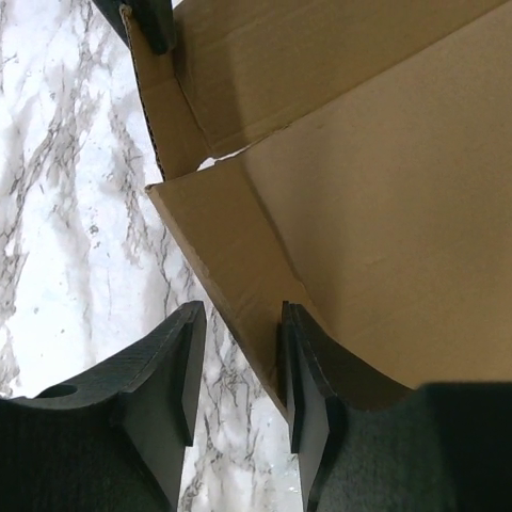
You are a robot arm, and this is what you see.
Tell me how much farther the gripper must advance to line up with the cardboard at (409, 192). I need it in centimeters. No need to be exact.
~6 cm

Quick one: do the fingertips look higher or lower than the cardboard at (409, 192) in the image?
lower

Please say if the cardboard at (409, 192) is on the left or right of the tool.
right

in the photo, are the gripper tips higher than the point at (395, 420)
yes

